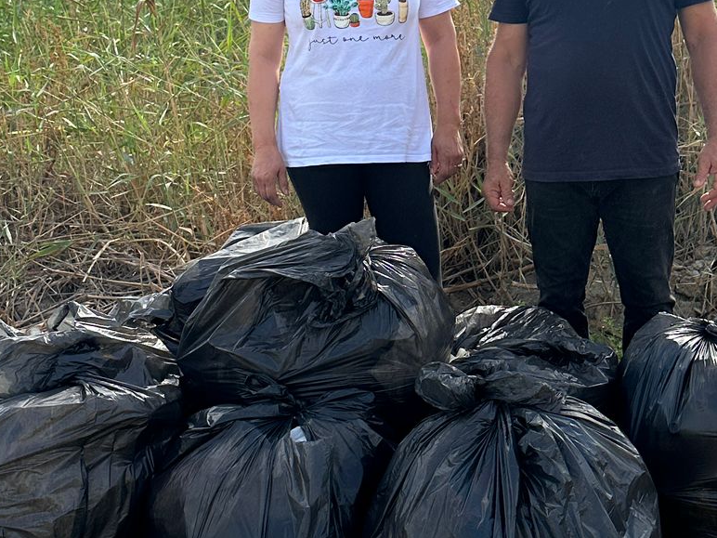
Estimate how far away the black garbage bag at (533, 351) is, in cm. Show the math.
Endpoints: (455, 321), (618, 375)
True size: about 40.0 cm
Size in pixels = sqrt((618 - 455)^2 + (375 - 321)^2) = 172 px
Focal length: about 1150 px
Depth = focal length * true size / size in pixels = 1150 * 40.0 / 172 = 267.4 cm
